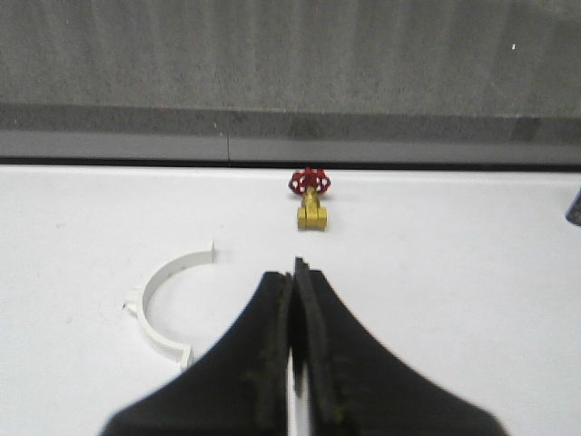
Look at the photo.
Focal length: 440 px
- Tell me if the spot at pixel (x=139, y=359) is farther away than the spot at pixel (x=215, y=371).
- Yes
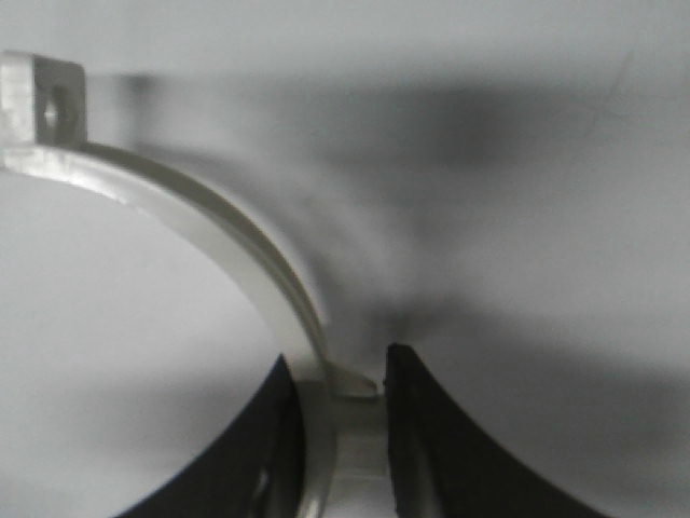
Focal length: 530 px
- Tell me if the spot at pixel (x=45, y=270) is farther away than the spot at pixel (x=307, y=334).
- Yes
